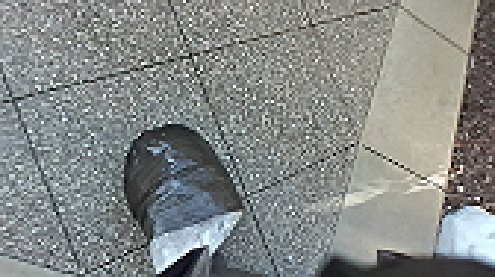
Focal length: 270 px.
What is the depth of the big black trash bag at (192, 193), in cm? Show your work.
Physical size: about 24.9 cm
Opposite edges: (136, 217), (228, 178)
Size in the image = sqrt((228 - 136)^2 + (217 - 178)^2) = 100 px
Distance = focal length * physical size / size in the image = 270 * 24.9 / 100 = 67.2 cm
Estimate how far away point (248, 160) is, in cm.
101.9
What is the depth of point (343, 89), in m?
1.215
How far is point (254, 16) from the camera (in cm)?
112.2
